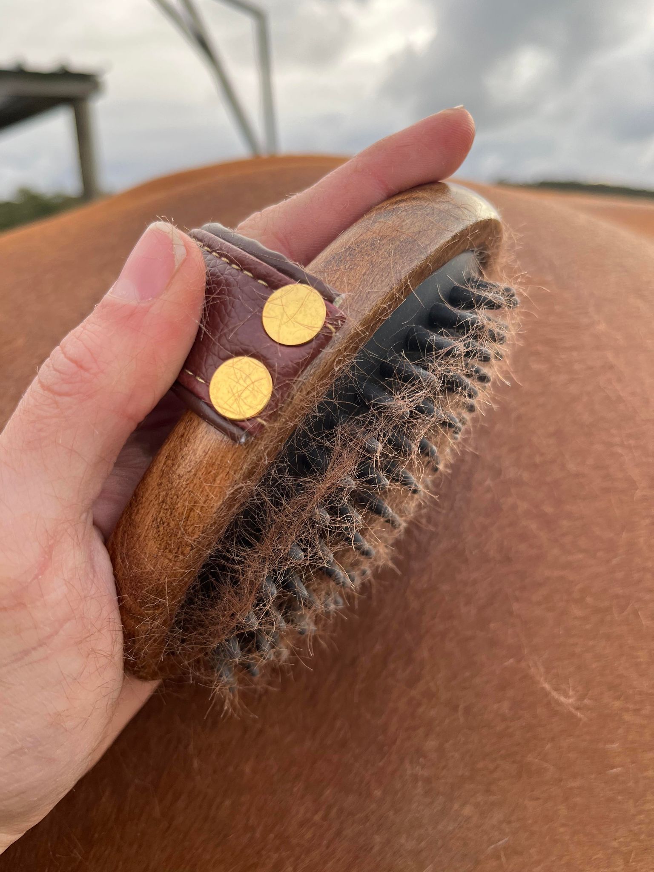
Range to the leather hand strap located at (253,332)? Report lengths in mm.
158 mm
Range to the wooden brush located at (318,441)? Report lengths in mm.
168 mm
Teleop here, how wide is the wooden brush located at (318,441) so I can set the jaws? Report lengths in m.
0.061 m
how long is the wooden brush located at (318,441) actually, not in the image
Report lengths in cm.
13.1 cm
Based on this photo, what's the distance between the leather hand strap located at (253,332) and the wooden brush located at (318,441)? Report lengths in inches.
1.1 in
